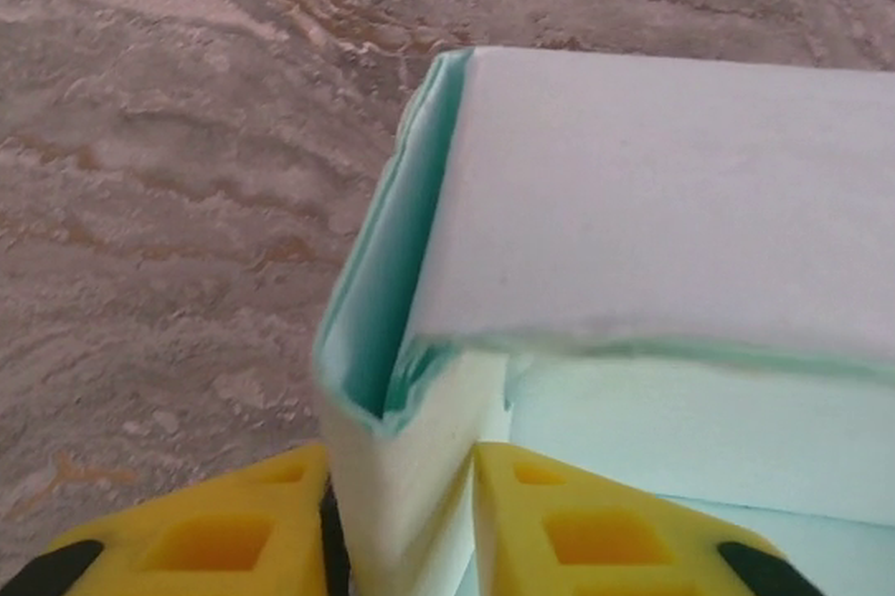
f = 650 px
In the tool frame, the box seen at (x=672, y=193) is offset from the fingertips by 27 mm right, 46 mm up and 6 mm back.
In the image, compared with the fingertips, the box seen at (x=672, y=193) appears higher.
